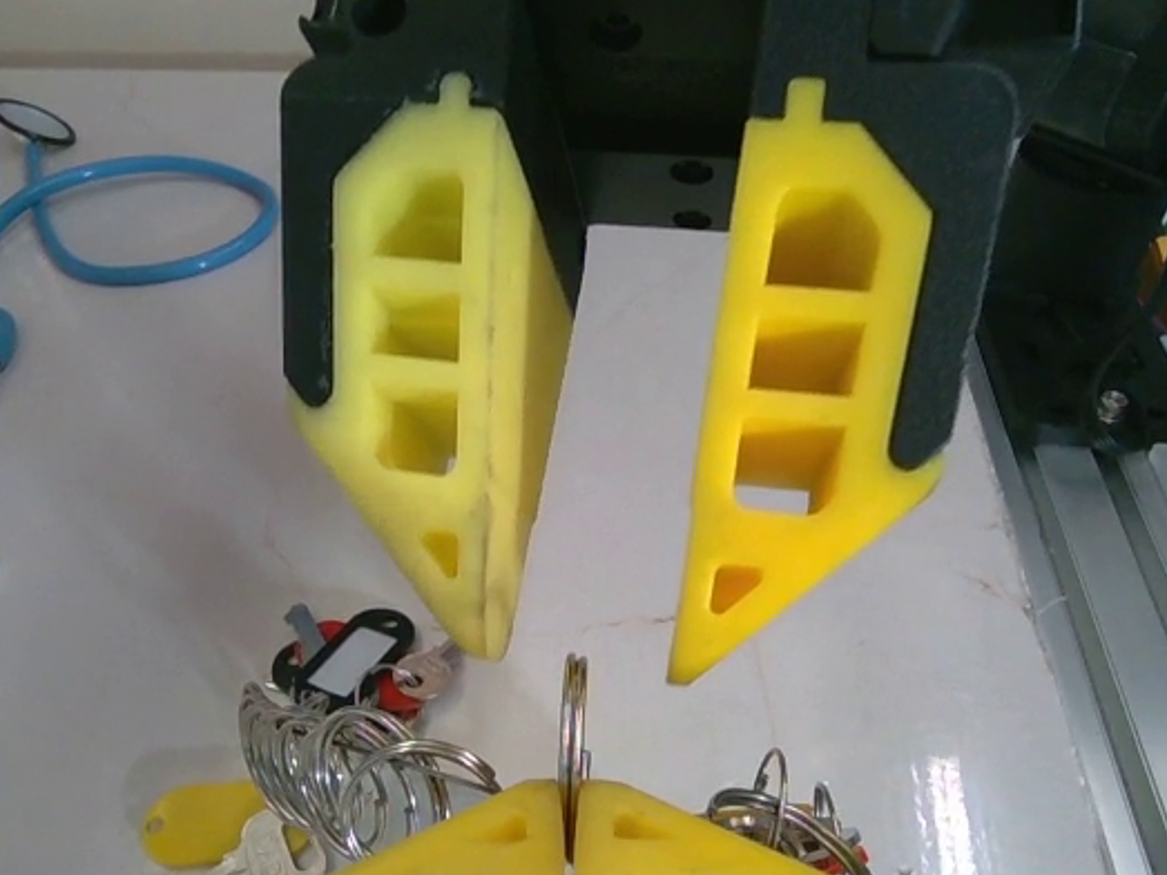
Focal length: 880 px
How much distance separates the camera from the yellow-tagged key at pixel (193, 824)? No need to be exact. approximately 25cm
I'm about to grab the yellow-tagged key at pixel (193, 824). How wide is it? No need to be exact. approximately 3cm
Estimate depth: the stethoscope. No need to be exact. approximately 53cm
